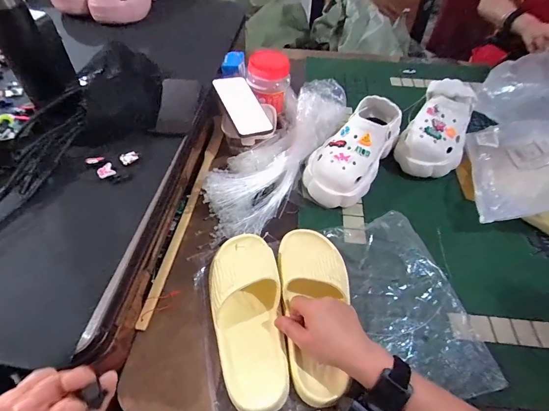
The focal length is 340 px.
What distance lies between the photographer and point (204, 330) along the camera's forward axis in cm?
48.9

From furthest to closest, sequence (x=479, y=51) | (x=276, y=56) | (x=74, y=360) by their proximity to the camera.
(x=479, y=51) → (x=276, y=56) → (x=74, y=360)

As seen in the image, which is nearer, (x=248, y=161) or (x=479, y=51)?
(x=248, y=161)

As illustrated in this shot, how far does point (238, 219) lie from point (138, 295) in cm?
19.8

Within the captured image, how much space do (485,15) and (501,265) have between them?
0.815m

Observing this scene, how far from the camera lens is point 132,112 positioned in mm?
575

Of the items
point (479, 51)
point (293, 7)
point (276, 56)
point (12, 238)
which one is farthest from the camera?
point (293, 7)

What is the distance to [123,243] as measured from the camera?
457 millimetres

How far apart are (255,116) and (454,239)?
0.434 meters

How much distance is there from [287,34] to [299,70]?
426mm

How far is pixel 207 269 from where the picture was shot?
0.538 metres

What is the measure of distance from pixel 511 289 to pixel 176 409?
55.2cm

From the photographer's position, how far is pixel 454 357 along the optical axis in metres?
0.463

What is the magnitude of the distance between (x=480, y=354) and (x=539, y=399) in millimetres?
87

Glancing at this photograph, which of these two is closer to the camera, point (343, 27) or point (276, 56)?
point (276, 56)

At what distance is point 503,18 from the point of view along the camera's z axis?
2.936 ft

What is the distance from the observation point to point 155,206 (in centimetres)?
50.0

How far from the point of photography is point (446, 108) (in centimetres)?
66.9

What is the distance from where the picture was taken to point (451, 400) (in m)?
0.381

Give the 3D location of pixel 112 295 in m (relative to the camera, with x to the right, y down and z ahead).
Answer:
(-0.199, 0.110, 0.413)

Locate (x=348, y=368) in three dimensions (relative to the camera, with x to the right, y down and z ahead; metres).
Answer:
(0.088, 0.193, 0.400)

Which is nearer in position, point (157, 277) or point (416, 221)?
point (157, 277)

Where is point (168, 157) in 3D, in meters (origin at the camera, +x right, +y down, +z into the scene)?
(-0.172, -0.078, 0.547)
